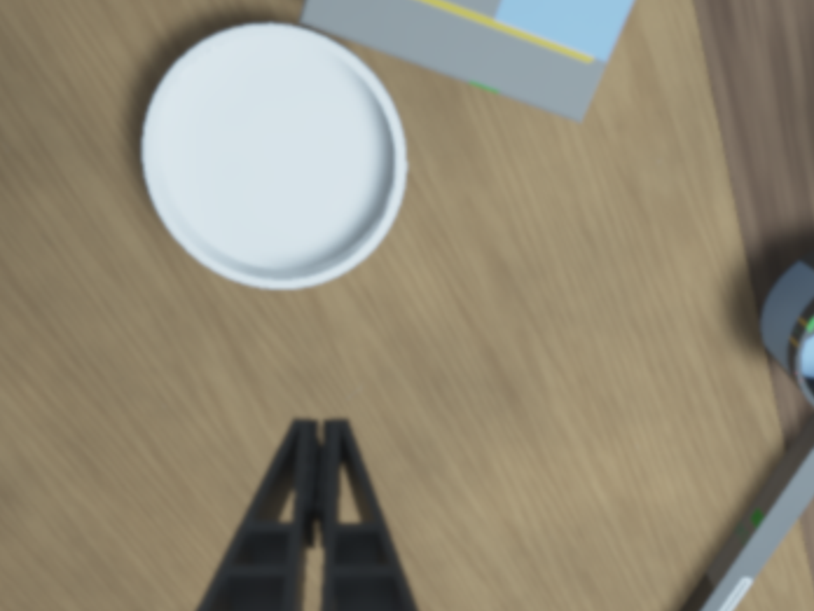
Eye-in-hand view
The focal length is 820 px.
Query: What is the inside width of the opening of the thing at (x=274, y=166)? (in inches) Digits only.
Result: 3
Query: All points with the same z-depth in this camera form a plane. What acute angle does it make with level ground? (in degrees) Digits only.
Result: 23
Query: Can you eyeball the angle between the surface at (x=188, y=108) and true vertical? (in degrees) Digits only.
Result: 90
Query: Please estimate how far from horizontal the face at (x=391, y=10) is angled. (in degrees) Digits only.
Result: 0
